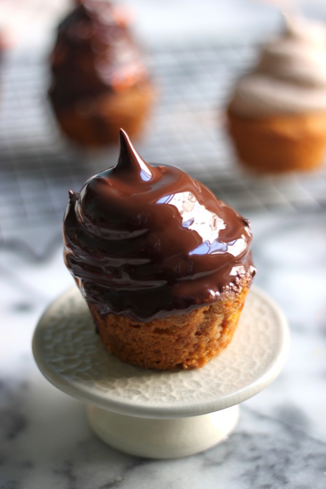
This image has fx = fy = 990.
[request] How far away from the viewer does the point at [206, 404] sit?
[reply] 365 mm.
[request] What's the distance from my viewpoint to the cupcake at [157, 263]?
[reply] 368 mm.
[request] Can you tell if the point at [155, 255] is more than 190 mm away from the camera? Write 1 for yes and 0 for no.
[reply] 1
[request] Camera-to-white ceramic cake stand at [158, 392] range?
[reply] 375 mm.
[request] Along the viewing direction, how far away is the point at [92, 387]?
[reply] 376 mm.
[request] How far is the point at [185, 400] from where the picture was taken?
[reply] 368 mm.
